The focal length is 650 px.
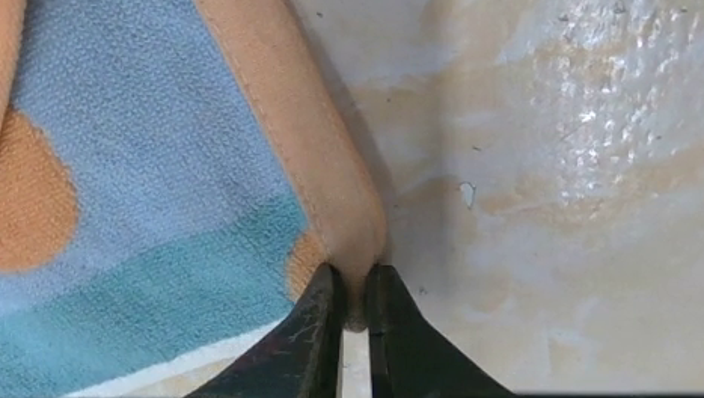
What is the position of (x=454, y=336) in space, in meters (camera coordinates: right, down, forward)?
(0.025, 0.033, 0.156)

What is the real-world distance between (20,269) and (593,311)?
13.1 centimetres

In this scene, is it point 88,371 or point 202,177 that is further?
point 88,371

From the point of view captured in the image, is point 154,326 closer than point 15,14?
No

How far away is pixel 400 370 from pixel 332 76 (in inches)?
2.51

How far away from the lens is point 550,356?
15.7 cm

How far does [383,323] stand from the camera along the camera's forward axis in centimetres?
10.5

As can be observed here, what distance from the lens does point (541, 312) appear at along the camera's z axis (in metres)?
0.151

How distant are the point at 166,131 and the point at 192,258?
1.21 inches

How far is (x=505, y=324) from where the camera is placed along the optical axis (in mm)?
153

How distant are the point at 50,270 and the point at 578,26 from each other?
125mm

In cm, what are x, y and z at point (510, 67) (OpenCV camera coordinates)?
(3.0, -2.5, 12.3)

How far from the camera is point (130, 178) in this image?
0.137 metres

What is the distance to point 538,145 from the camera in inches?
5.13

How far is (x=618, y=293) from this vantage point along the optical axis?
0.146 m

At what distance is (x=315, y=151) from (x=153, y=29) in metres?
0.038

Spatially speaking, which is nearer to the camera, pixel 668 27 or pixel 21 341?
pixel 668 27

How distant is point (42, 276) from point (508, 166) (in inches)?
4.22

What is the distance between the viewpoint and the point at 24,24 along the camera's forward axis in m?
0.123

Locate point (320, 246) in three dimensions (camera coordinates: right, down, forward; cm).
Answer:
(-0.7, 1.0, 14.2)

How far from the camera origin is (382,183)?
0.138 m
